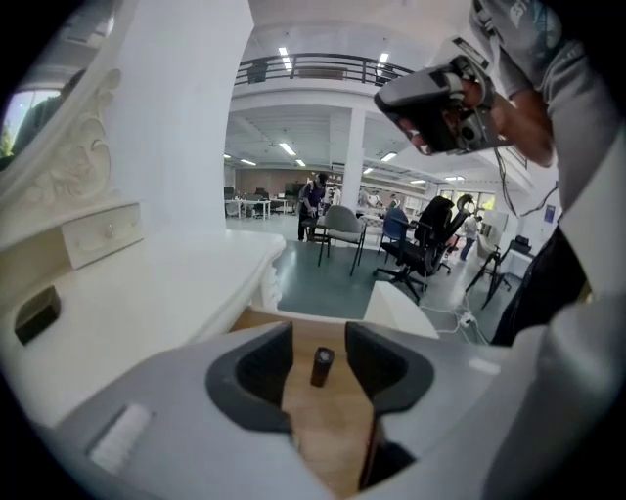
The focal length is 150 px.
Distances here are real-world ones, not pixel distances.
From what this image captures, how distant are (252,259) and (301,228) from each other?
2985 mm

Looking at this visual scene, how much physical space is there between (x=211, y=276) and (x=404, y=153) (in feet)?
15.736

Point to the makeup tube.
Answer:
(321,365)

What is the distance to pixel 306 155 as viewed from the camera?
4459mm

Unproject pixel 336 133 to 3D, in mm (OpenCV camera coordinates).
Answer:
(513, -2743, 2917)

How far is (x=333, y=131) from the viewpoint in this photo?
9.308 ft

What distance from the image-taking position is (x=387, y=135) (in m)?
2.737

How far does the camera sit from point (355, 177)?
2.188 metres

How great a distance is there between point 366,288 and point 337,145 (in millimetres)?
3968

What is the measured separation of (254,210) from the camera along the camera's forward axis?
16.182 ft

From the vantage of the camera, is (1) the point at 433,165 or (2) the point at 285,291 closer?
(2) the point at 285,291

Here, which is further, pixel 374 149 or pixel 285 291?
pixel 374 149

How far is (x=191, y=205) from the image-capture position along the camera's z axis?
0.492m

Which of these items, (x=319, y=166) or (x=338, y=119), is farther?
(x=319, y=166)

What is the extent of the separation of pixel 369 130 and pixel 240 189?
4.569 meters

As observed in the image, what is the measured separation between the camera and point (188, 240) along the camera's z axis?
0.817 ft

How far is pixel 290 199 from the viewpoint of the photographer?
4851 millimetres

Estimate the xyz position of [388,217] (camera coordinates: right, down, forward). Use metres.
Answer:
(1.202, -0.523, 2.225)
